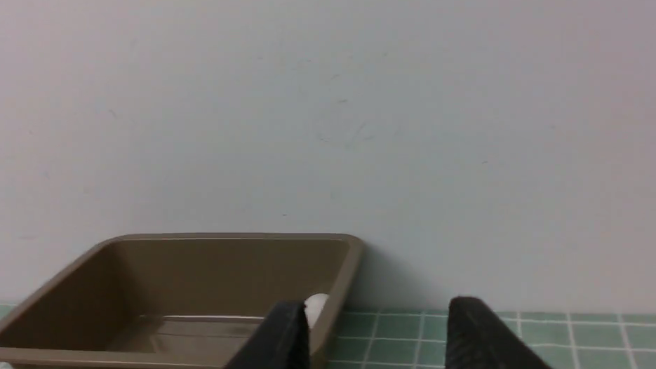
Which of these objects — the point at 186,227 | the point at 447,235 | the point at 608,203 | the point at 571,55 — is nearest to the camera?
the point at 571,55

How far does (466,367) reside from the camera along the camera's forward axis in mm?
100

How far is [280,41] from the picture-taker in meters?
0.61

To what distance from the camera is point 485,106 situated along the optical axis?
1.933ft

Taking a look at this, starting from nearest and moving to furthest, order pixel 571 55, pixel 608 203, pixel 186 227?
pixel 571 55, pixel 608 203, pixel 186 227

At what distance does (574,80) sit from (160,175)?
43.3 cm

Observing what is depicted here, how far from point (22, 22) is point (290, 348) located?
2.222 feet

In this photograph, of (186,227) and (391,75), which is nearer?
(391,75)

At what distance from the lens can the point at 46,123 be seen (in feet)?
2.33

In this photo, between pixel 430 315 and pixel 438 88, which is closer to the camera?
pixel 438 88

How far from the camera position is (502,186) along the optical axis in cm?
61.4

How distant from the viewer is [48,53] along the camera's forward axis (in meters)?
0.68

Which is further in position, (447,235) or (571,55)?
(447,235)

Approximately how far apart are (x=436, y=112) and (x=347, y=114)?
8.6 centimetres

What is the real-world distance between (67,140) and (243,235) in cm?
21.8

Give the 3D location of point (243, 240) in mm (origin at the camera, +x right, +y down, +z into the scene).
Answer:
(-90, 60, 683)

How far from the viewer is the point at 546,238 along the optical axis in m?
0.62

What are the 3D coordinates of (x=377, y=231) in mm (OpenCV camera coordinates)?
(51, 49, 664)

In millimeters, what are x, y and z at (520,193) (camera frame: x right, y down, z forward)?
(188, 9, 612)

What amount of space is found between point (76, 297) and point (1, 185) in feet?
0.62

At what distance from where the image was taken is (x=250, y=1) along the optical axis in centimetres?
60.4

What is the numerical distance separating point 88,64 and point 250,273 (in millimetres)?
275

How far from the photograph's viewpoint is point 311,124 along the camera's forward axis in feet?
2.09
